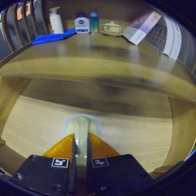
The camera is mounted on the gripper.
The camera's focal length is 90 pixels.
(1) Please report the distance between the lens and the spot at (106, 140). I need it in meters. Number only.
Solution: 0.166
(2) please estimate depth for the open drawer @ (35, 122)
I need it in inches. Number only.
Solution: 6.9
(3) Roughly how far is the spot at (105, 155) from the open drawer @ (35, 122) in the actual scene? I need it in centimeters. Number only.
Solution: 18.8
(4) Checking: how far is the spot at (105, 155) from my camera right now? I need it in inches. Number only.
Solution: 3.1
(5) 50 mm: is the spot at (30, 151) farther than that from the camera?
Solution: Yes.
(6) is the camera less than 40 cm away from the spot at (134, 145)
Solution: Yes.
